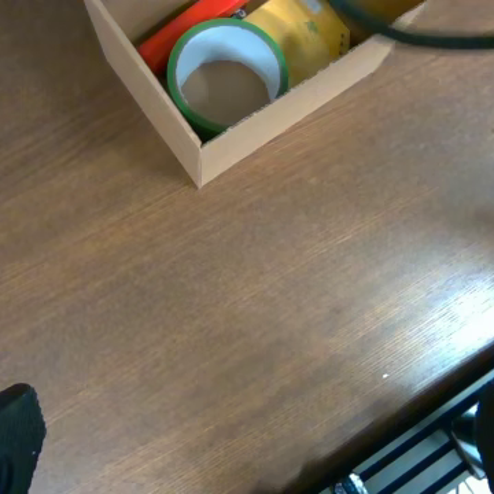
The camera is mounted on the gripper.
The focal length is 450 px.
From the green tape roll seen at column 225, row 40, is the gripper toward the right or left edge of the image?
right
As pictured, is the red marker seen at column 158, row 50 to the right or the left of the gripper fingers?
left
